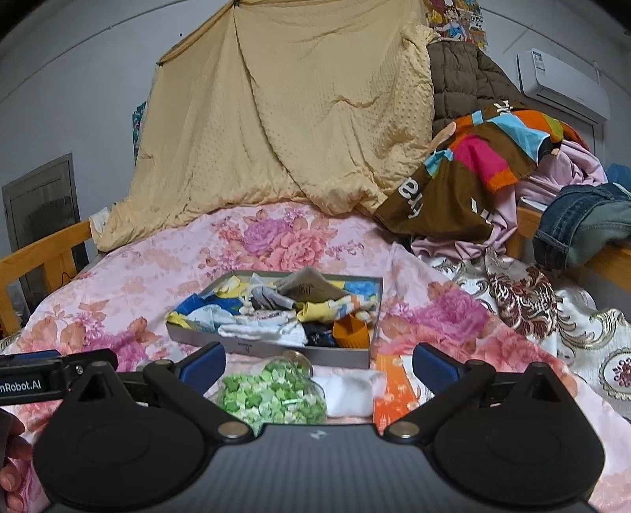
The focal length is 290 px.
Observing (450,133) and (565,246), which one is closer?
(565,246)

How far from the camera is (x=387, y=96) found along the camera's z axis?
2.736 feet

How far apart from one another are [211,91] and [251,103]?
0.556ft

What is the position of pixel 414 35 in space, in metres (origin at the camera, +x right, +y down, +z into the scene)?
(0.315, -0.785, 0.685)

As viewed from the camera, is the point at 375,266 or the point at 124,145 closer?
the point at 375,266

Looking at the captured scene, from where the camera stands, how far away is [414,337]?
42.4 cm

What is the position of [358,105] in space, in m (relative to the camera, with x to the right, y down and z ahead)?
(0.146, -0.625, 0.954)

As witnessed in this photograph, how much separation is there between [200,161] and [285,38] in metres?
0.676

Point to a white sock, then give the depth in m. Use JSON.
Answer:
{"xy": [351, 391], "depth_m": 0.320}

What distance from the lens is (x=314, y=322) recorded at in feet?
1.418

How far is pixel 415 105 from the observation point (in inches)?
28.06

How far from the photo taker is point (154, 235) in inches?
28.12

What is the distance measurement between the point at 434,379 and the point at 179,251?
2.380 ft

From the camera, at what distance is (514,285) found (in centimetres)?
38.1

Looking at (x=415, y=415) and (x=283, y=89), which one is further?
(x=283, y=89)

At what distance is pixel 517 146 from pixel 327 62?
838 millimetres

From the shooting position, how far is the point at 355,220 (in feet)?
2.626

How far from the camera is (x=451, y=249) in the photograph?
1.911 ft

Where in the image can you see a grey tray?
[272, 349]
